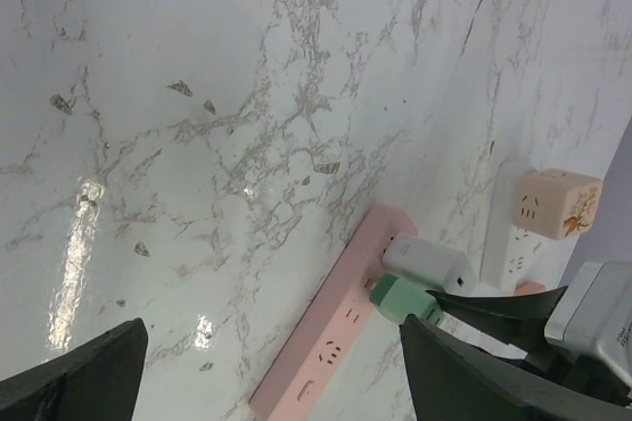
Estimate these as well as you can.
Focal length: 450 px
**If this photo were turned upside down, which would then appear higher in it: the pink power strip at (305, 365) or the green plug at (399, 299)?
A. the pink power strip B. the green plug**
A. the pink power strip

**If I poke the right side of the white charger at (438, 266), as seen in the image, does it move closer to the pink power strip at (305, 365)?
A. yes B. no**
A. yes

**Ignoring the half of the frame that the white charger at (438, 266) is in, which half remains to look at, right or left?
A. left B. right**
A. left

